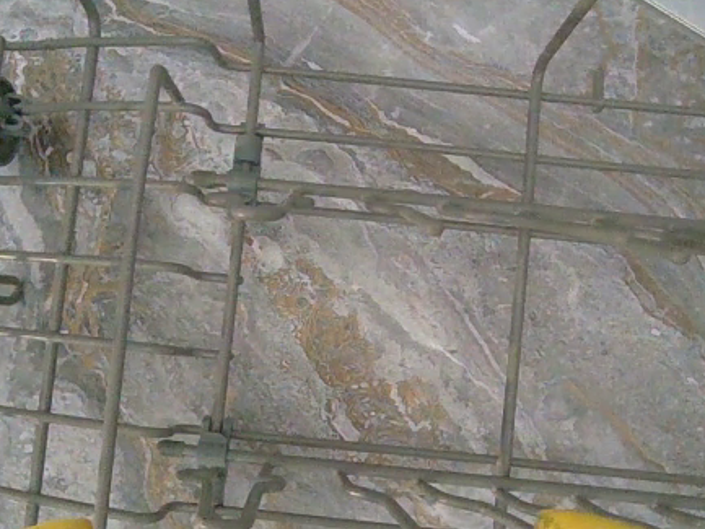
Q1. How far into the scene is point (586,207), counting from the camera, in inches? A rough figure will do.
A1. 11in

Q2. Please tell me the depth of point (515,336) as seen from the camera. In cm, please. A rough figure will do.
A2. 27cm

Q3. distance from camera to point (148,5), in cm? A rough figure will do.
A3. 29cm

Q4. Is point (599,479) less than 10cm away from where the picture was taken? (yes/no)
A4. no

